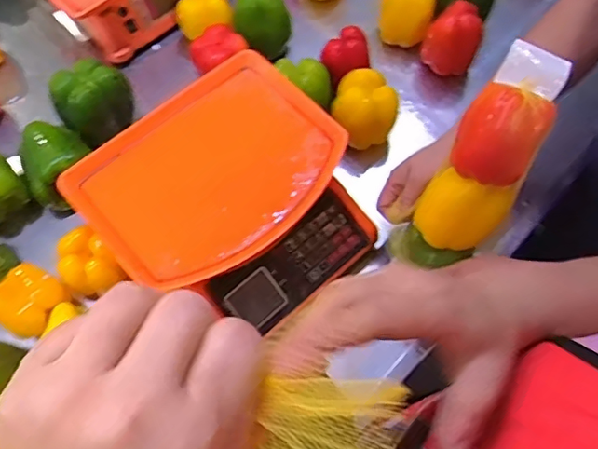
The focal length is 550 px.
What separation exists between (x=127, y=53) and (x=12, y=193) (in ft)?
0.965

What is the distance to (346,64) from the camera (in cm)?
74.7

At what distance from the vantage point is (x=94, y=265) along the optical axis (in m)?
0.647

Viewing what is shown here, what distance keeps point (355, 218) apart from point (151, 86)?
461 millimetres

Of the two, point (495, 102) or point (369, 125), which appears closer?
point (495, 102)

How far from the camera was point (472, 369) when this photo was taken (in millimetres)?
282

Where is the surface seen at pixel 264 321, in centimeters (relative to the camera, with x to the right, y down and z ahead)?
(-4.0, 11.3, 63.2)

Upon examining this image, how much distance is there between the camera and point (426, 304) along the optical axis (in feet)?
0.913

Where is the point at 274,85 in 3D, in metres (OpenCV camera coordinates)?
(-0.031, -0.175, 0.686)

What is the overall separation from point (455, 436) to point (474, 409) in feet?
0.056

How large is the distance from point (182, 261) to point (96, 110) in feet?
0.885

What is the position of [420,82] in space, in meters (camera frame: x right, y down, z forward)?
(0.192, -0.225, 0.863)

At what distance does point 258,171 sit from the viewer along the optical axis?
2.097 feet

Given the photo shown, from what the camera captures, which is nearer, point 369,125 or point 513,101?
point 513,101

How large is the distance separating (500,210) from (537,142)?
0.078 m

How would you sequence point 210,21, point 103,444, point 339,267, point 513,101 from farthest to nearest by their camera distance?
point 210,21, point 339,267, point 513,101, point 103,444

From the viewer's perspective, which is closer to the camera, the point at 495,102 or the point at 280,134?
the point at 495,102

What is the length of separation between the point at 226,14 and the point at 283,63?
5.73 inches

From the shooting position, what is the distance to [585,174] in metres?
0.754

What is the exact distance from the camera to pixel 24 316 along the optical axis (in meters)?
0.614

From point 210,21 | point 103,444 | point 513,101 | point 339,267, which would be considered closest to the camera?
point 103,444

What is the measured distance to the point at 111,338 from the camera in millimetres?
176

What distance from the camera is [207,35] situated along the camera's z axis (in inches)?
29.79
